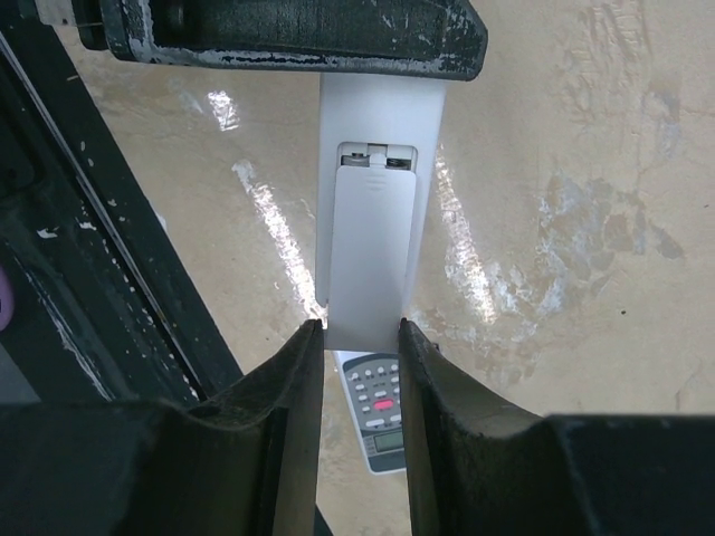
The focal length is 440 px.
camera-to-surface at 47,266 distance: 12 inches
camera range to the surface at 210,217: 12 inches
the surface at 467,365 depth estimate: 13 inches
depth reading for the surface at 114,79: 11 inches
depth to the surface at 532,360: 13 inches
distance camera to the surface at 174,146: 11 inches
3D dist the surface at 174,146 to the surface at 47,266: 5 inches
